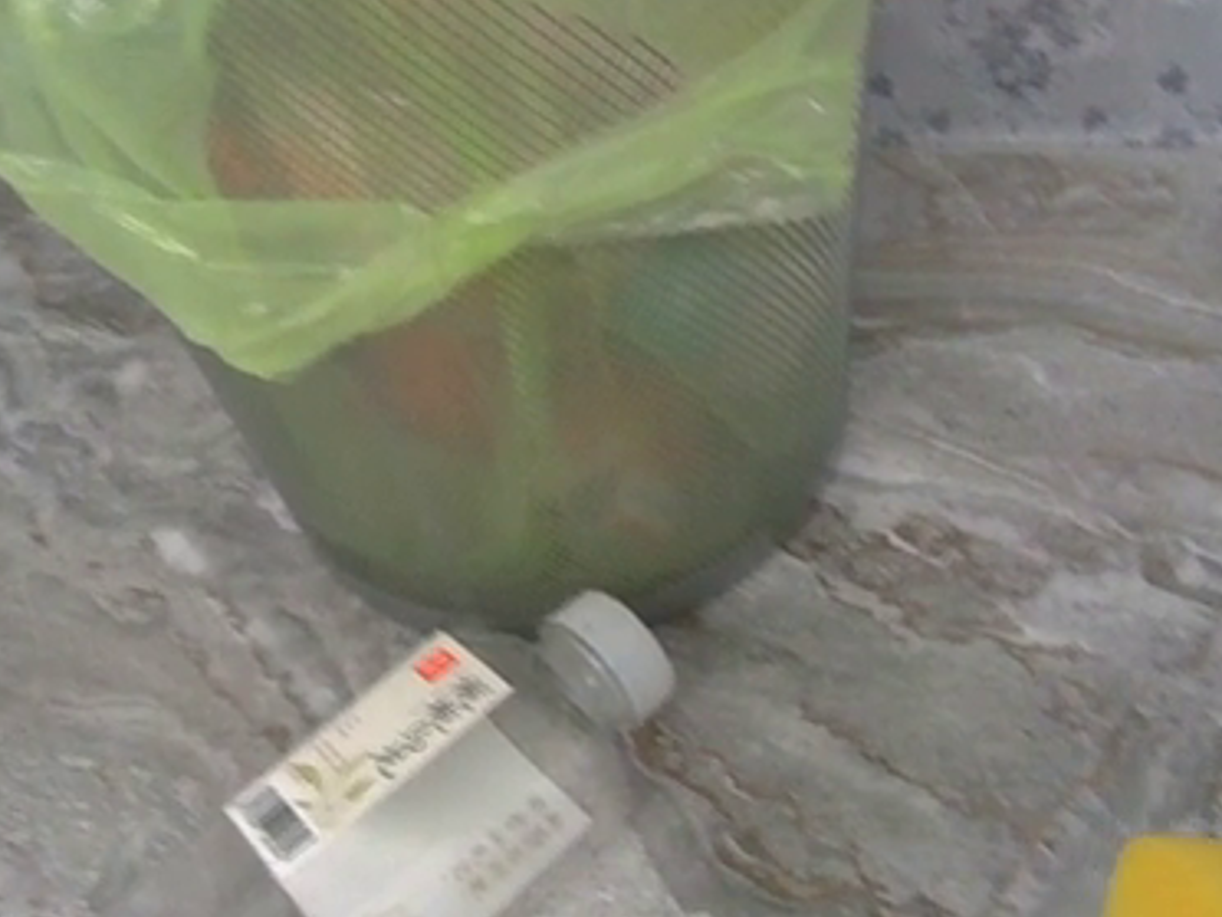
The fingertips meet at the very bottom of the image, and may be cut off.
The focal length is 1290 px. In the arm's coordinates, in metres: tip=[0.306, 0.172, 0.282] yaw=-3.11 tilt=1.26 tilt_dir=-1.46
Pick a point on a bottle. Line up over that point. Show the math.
Bottle: pixel (412, 820)
Spot straight below the gripper: below the picture
Offset right in the picture ≈ -0.079 m
Offset up in the picture ≈ 0.156 m
Picture right, in the arm's axes = (cos(yaw), sin(yaw)) = (cos(-3.11), sin(-3.11)) = (-1.000, -0.032)
Picture up, in the arm's axes = (-sin(yaw), cos(yaw)) = (0.032, -1.000)
Move = offset right × picture right + offset up × picture up = -0.079 × (-1.000, -0.032) + 0.156 × (0.032, -1.000) = (0.084, -0.153) m
Goal = tip + move = (0.306, 0.172) + (0.084, -0.153) = (0.390, 0.019) m
Length of the move = √(0.084² + (-0.153)²) = 0.175 m
Lined up to begin with (within 0.02 m)? 0.175 ≥ 0.02, so no
